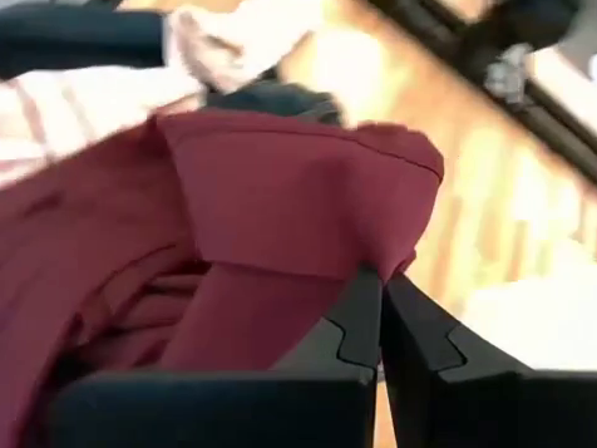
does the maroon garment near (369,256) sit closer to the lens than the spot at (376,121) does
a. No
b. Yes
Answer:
b
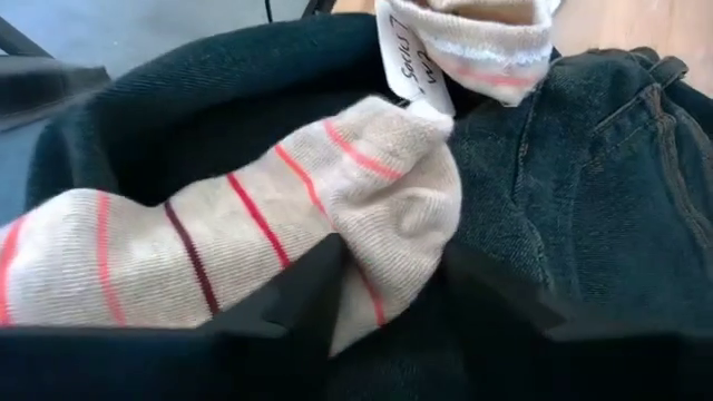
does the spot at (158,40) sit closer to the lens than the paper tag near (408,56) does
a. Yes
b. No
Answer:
b
